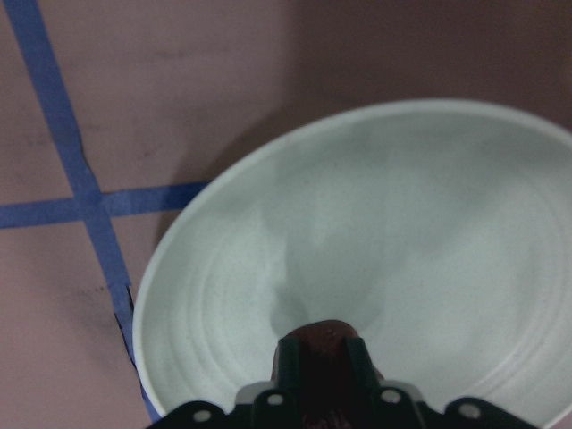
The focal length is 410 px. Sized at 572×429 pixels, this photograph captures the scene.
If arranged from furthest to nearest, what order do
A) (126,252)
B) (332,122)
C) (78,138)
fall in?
(126,252) → (78,138) → (332,122)

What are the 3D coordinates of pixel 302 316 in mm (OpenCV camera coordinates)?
(6, 46, 185)

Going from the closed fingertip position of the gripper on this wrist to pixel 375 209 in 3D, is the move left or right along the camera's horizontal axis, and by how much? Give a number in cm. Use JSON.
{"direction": "right", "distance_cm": 2.1}

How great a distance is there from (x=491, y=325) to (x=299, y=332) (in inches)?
3.82

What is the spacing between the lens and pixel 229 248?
16.2 centimetres

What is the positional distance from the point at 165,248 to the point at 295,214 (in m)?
0.050

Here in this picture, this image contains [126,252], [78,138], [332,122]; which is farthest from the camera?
[126,252]

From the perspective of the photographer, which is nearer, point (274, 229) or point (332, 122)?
point (332, 122)

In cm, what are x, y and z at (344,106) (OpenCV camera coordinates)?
(1.9, -3.7, 14.3)

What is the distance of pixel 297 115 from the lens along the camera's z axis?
14.4cm

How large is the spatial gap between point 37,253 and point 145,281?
5.9 centimetres

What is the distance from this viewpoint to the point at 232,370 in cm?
19.6

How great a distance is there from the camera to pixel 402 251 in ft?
0.560

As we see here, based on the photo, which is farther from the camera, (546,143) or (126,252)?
(126,252)

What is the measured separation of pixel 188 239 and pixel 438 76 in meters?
0.102

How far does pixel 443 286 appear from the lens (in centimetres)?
18.1

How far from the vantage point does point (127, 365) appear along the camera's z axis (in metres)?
0.197

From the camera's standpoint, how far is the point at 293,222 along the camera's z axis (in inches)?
6.31

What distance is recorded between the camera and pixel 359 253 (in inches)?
6.69

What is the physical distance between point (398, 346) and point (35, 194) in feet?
0.551

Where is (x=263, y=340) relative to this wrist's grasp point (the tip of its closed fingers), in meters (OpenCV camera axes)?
(-0.024, 0.000, 0.030)

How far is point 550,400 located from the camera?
194 millimetres

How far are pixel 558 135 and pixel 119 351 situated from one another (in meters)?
0.196

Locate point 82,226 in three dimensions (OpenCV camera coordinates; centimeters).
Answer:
(-8.0, 0.5, 16.0)

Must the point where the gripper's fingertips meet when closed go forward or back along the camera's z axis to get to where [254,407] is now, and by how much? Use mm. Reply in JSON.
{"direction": "back", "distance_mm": 50}

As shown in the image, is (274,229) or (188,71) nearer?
(188,71)

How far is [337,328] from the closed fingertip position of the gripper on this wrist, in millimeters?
15
